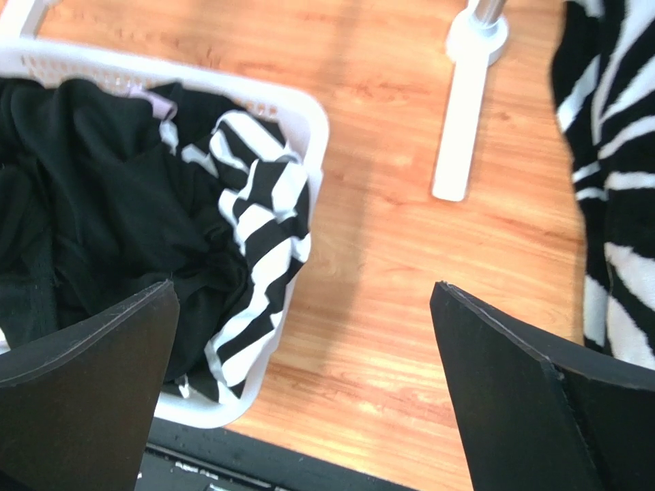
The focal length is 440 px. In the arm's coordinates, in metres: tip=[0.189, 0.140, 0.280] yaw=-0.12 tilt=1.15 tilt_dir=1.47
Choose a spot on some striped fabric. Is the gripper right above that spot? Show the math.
Striped fabric: at (651, 55)
Where the gripper would land: (322, 339)
Error right in the image ~ 0.273 m
Error up in the image ~ 0.215 m
Image right, in the arm's axes = (cos(yaw), sin(yaw)) = (cos(-0.12), sin(-0.12)) = (0.993, -0.120)
Image up, in the arm's axes = (-sin(yaw), cos(yaw)) = (0.120, 0.993)
Move = error right * image right + error up * image up = 0.273 * (0.993, -0.120) + 0.215 * (0.120, 0.993) = (0.297, 0.181) m
Target = tip + move = (0.189, 0.140) + (0.297, 0.181) = (0.486, 0.321) m
Distance to move = sqrt(0.297**2 + 0.181**2) = 0.348 m
Lined up (within 0.02 m)? 0.348 >= 0.02, so no
